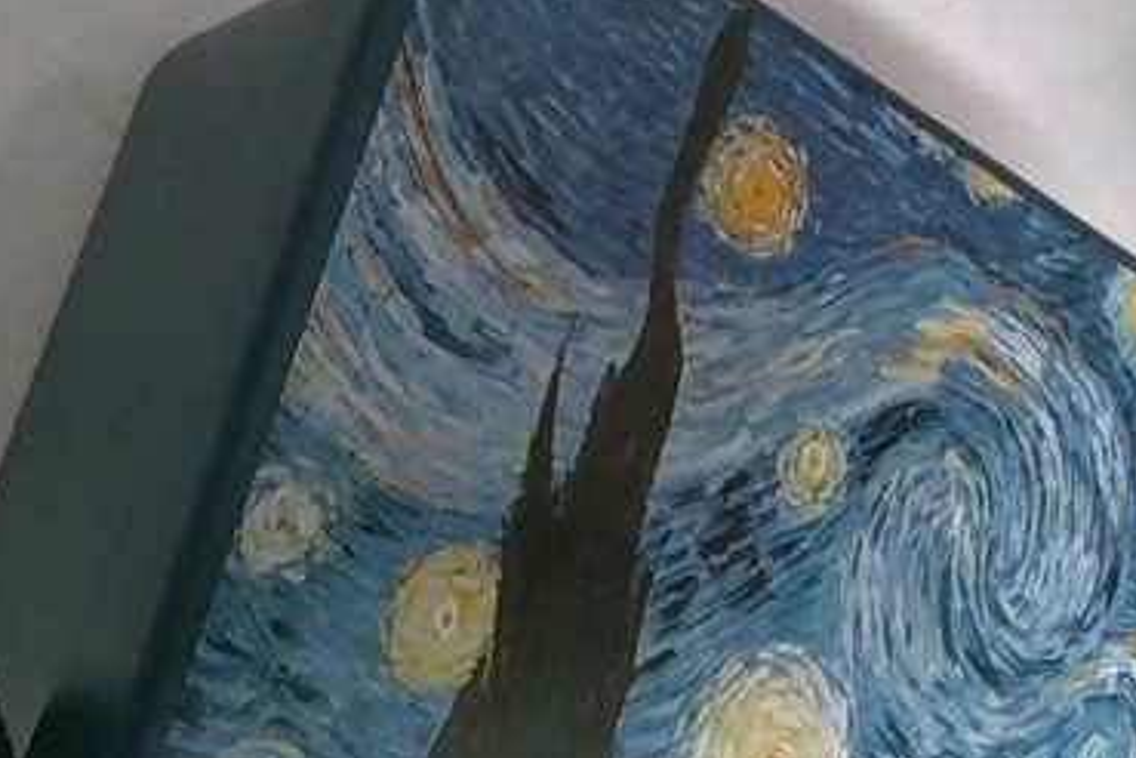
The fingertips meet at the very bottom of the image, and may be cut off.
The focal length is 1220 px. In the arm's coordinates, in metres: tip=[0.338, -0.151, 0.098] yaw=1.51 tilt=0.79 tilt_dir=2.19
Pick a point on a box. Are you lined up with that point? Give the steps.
Box: at (885, 472)
Spot straight below the gripper: (545, 709)
Error right in the image ~ 0.042 m
Error up in the image ~ 0.015 m
Image right, in the arm's axes = (cos(yaw), sin(yaw)) = (cos(1.51), sin(1.51)) = (0.061, 0.998)
Image up, in the arm's axes = (-sin(yaw), cos(yaw)) = (-0.998, 0.061)
Move = error right * image right + error up * image up = 0.042 * (0.061, 0.998) + 0.015 * (-0.998, 0.061) = (-0.012, 0.043) m
Goal = tip + move = (0.338, -0.151) + (-0.012, 0.043) = (0.326, -0.108) m
Length of the move = sqrt((-0.012)**2 + 0.043**2) = 0.045 m
Lined up (within 0.02 m)? 0.045 >= 0.02, so no
